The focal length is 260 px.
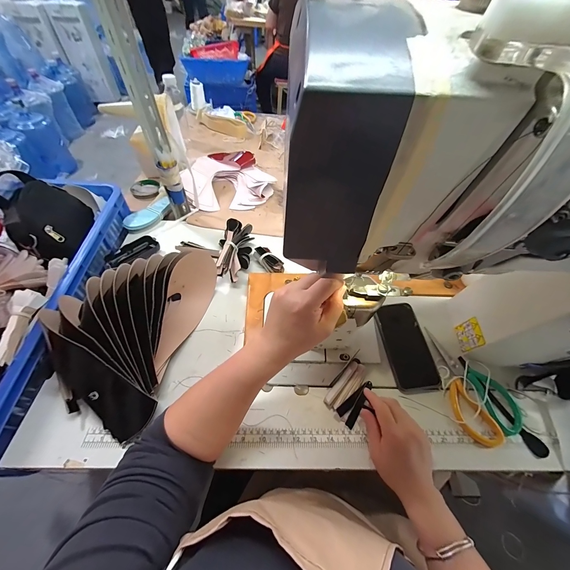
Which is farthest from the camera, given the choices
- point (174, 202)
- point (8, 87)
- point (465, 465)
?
point (8, 87)

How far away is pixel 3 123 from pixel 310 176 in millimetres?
2593

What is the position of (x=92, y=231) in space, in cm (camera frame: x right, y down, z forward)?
(-40.2, -11.1, 53.6)

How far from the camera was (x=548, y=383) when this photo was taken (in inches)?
17.53

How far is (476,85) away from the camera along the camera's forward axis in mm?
105

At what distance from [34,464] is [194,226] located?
1.664ft

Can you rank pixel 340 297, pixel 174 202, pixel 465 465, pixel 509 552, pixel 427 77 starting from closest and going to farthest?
pixel 427 77
pixel 340 297
pixel 465 465
pixel 174 202
pixel 509 552

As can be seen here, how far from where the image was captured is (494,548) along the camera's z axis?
2.754 feet

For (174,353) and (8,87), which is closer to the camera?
(174,353)

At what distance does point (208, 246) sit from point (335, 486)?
558 mm

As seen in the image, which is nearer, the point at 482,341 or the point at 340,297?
the point at 340,297

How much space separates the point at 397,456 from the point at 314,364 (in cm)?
17.1

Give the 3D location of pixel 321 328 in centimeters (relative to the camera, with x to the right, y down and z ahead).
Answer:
(4.1, 4.9, 28.7)

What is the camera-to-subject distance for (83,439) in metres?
0.37

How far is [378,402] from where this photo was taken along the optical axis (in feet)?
1.25

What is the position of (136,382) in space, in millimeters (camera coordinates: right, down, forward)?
(-219, 143, 378)

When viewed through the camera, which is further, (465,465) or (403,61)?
(465,465)

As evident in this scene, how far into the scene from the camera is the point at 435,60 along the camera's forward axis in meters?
0.11

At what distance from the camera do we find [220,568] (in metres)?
0.20

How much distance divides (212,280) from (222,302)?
1.93 inches

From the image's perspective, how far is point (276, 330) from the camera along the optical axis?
0.29 m

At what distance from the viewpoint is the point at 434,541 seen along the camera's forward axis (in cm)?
30.3

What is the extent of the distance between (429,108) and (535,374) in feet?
1.76
